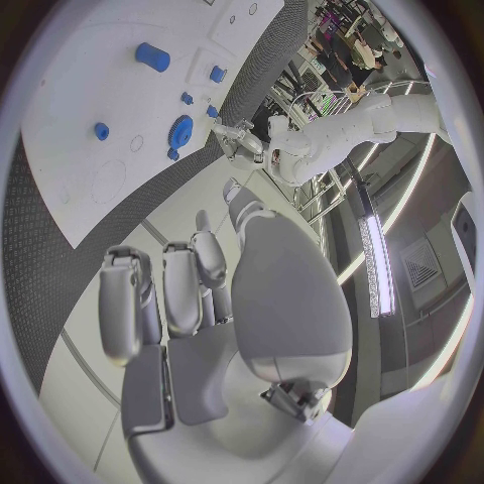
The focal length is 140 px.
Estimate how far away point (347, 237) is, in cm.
218.1
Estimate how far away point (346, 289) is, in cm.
180.3
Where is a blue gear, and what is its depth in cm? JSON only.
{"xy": [180, 133], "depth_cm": 21.7}
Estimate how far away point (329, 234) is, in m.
2.54
